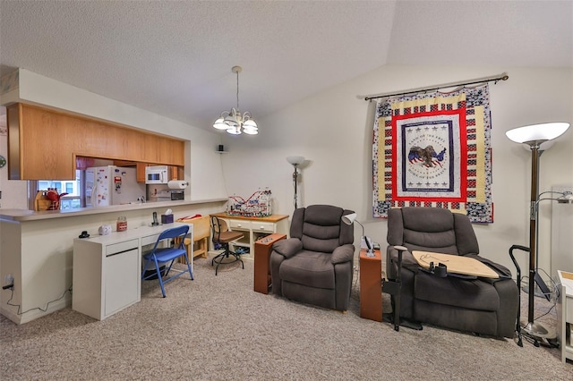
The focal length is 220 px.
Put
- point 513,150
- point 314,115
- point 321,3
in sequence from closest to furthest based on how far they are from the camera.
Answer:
point 321,3 < point 513,150 < point 314,115

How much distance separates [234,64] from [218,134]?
2.15 m

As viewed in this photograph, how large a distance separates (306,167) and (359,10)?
216 centimetres

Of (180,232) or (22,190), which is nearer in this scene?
(180,232)

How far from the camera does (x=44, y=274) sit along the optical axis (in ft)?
7.12

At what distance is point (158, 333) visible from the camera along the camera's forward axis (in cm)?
188

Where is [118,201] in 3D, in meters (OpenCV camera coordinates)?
(-2.93, 0.20, 3.79)

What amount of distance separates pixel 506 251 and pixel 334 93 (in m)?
3.18

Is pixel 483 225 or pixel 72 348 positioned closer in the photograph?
pixel 72 348

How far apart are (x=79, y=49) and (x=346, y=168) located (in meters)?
3.34

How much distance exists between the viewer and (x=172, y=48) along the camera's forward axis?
2168 mm

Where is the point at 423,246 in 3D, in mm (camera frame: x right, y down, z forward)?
(1561, 640, 2480)

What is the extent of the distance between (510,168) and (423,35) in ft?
6.36

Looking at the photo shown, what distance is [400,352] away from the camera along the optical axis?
1688 mm

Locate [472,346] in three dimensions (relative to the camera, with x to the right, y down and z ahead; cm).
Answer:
(150, 126, 175)

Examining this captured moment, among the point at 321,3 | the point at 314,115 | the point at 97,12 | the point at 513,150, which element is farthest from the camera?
the point at 314,115

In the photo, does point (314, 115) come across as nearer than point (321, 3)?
No

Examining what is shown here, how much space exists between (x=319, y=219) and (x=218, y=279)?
1592 mm

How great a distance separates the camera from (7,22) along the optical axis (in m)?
1.64

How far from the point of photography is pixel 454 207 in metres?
2.87

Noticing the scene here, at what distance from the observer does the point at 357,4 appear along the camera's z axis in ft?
6.94

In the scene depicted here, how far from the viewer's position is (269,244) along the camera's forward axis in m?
2.61

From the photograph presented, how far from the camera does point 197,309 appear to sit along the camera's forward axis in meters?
2.26
